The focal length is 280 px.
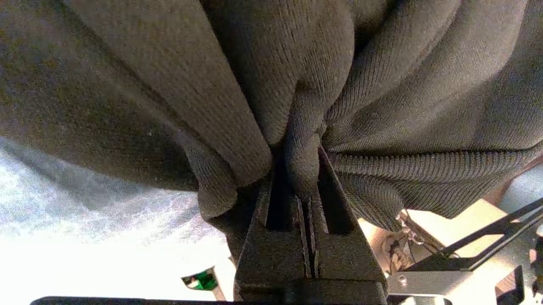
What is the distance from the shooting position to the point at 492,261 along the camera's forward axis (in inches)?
11.42

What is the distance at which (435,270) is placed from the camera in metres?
0.298

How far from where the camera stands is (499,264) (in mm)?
295

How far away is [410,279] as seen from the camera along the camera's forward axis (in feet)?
0.964

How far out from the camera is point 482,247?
0.302 m

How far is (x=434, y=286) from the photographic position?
28.1cm

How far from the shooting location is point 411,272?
30.4cm

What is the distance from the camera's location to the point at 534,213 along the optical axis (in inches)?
12.65

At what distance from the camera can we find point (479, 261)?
0.287m
